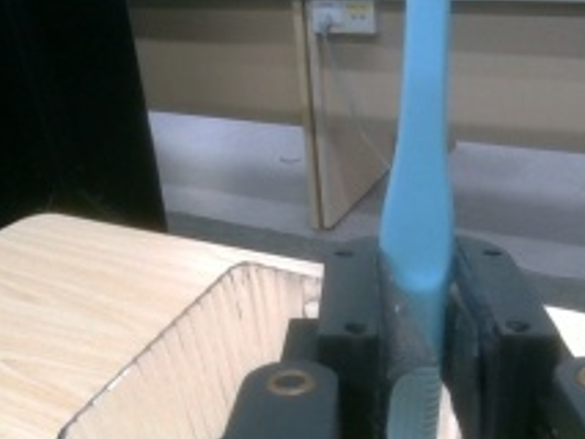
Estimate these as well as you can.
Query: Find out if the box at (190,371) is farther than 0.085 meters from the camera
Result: Yes.
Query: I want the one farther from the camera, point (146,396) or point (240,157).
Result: Point (240,157).
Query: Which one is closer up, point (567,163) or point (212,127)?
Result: Point (567,163).
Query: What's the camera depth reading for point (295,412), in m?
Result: ~0.06 meters.
